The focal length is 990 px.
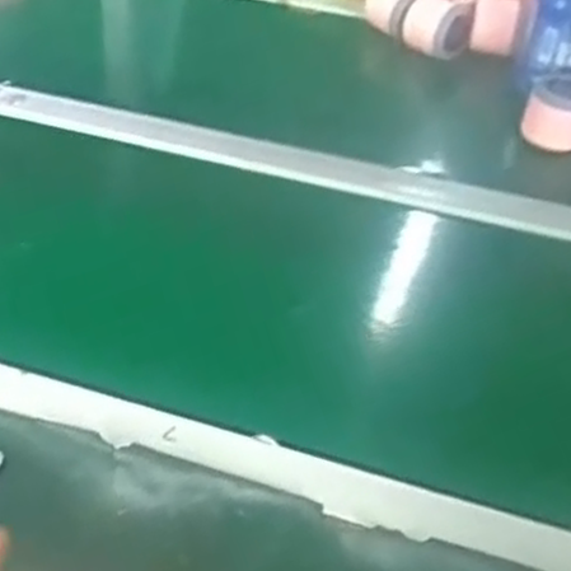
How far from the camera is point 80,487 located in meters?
0.57

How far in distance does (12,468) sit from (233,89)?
0.76 metres

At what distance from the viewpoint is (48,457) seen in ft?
1.92

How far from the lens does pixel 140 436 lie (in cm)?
63.0

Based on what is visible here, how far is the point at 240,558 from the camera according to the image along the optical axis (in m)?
0.56

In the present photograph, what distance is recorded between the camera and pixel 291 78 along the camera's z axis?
3.893 feet

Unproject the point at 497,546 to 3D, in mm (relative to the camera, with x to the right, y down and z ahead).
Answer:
(124, 154, 586)

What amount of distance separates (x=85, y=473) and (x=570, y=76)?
2.025ft

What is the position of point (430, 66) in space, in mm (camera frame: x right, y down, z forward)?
(154, -235, 1085)

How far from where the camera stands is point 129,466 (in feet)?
1.92

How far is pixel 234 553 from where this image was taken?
559 millimetres

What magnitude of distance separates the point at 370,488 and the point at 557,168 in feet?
1.59

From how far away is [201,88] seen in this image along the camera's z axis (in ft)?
4.15

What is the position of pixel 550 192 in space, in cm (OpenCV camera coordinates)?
(25.5, -8.9, 98.3)

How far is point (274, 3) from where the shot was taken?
1150mm

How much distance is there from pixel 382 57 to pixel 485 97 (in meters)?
0.12
